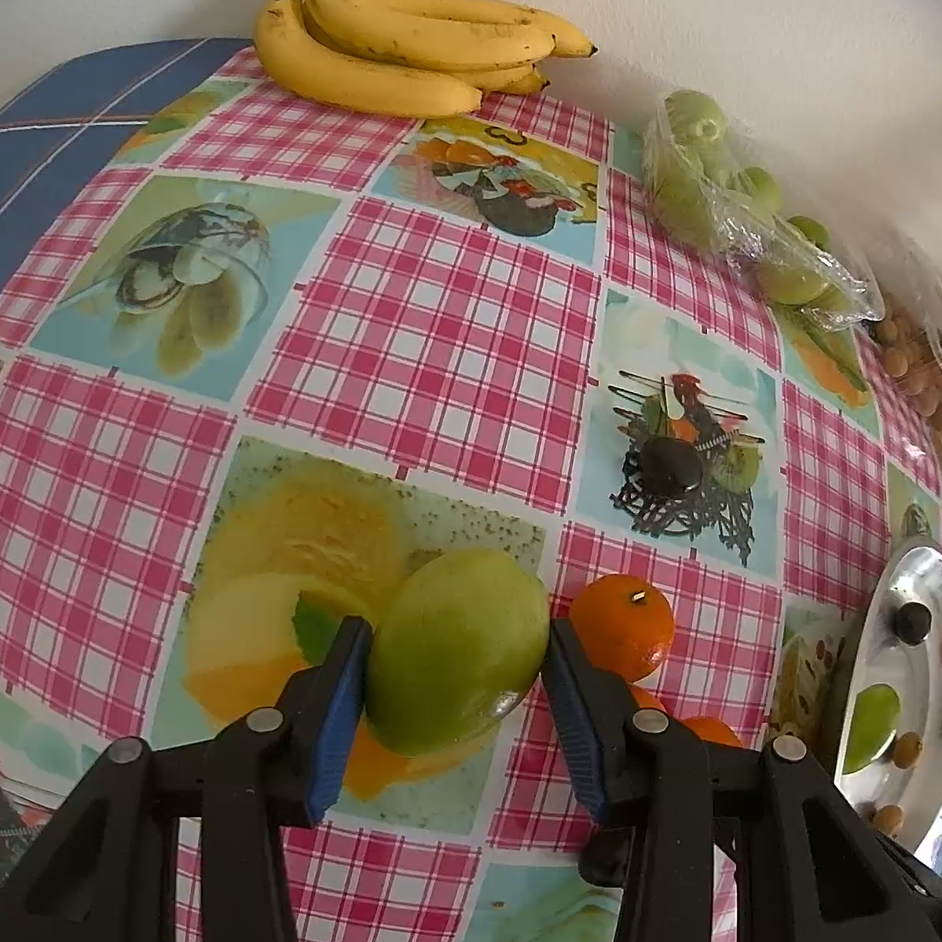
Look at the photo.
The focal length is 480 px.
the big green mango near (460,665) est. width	1.5 in
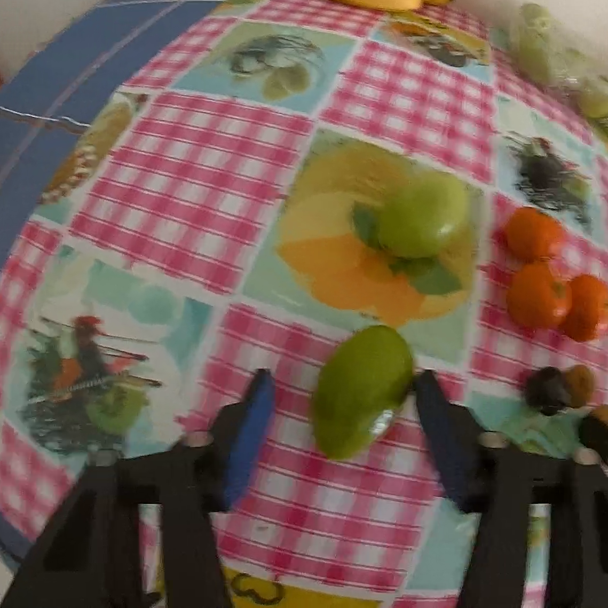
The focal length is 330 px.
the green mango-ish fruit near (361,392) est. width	1.1 in
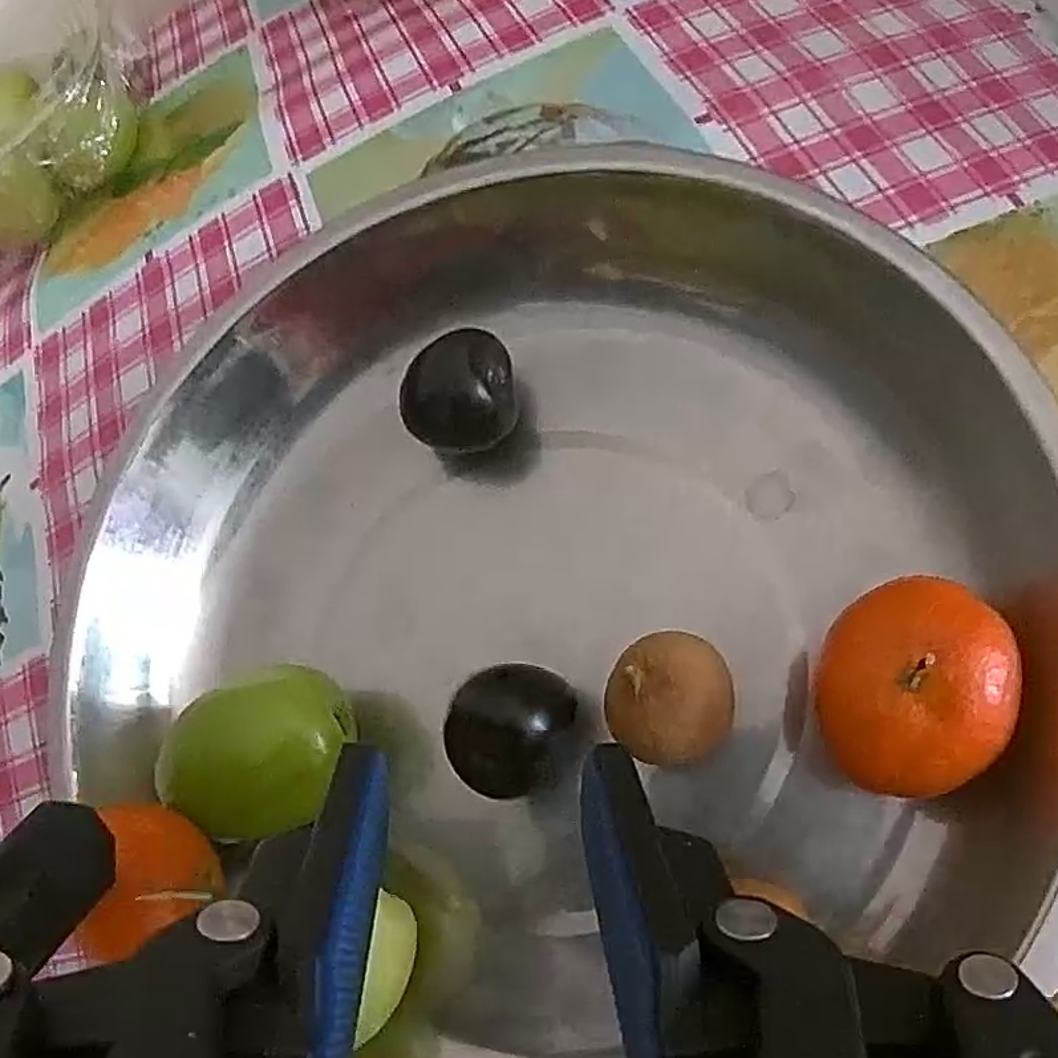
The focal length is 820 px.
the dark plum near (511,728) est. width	1.1 in
